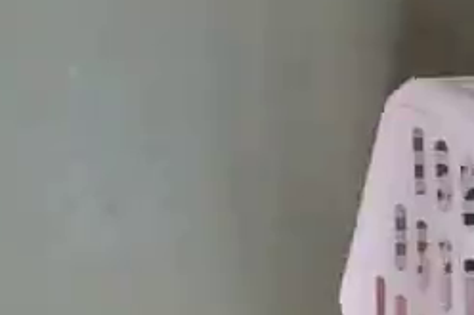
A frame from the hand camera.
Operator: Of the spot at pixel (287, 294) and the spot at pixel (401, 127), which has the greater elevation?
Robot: The spot at pixel (401, 127) is higher.
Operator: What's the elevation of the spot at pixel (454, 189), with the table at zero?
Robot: Its height is 23.4 centimeters.
